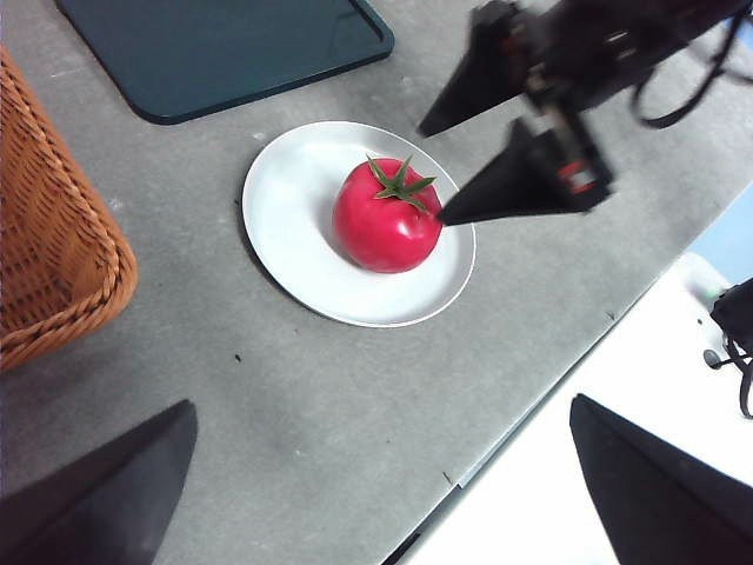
<question>How should I move, left or right, to get my gripper in line with the white plate seen at (294, 199)?
A) right
B) left</question>
<answer>B) left</answer>
<question>How should I move, left or right, to get my gripper in line with the wicker basket seen at (53, 259)?
A) right
B) left</question>
<answer>B) left</answer>
<question>How should I move, left or right, to get my gripper in line with the dark flat tray seen at (222, 46)?
A) left
B) right</question>
<answer>A) left</answer>
<question>the tomato seen at (388, 219) less than 200 mm from the end effector fingertips
A) Yes
B) No</question>
<answer>B) No</answer>
<question>If I'm looking through this camera, how far away is the dark flat tray seen at (222, 46)?
A) 214 mm
B) 996 mm
C) 99 mm
D) 461 mm</question>
<answer>D) 461 mm</answer>
<question>How far in the gripper's pointing direction does the white plate seen at (294, 199) lie beyond the fingertips?
A) 215 mm
B) 307 mm</question>
<answer>B) 307 mm</answer>
<question>How far forward until the jaws are level with the wicker basket seen at (53, 259)?
A) 364 mm
B) 199 mm
C) 663 mm
D) 1210 mm</question>
<answer>B) 199 mm</answer>
